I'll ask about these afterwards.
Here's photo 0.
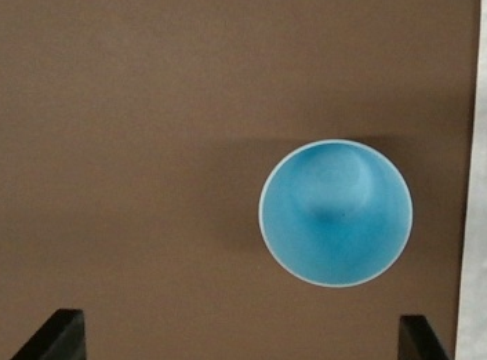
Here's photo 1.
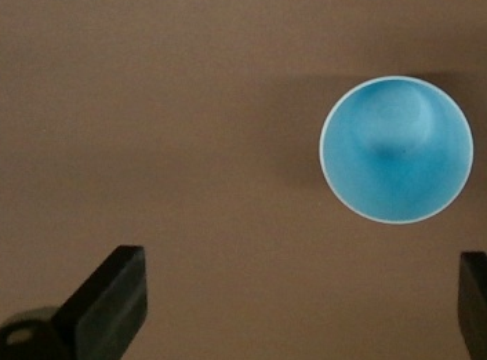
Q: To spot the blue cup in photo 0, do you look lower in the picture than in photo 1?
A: yes
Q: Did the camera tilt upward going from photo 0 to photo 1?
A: no
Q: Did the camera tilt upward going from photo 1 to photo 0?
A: yes
